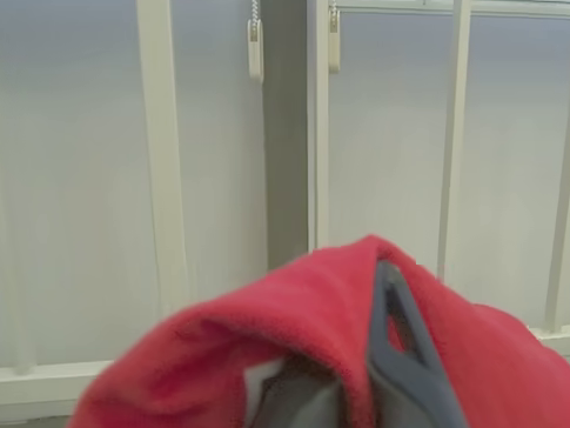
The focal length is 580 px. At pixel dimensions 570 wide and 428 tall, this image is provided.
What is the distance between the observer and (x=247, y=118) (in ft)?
3.24

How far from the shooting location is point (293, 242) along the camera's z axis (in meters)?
0.98

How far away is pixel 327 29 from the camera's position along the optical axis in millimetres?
769

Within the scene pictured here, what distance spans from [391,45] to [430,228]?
33.4cm

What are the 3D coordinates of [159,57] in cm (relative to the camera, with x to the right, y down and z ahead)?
(-15.1, -19.1, 72.5)

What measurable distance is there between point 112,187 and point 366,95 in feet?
1.48

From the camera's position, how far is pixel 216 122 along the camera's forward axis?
0.98 meters

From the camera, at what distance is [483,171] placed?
0.95 metres

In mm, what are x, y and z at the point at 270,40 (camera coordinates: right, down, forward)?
(-18, -247, 835)

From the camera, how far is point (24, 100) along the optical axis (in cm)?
94.0

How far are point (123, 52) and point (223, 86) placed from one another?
6.29 inches

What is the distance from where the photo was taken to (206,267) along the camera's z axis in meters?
1.04

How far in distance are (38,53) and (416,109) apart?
603 mm

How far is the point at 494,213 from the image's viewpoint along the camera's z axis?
3.136ft

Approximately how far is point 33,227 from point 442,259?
0.67m

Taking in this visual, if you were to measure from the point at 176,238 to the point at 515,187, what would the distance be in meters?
0.57

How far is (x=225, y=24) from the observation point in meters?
0.85

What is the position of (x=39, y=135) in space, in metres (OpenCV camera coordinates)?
(-0.389, -0.124, 0.957)
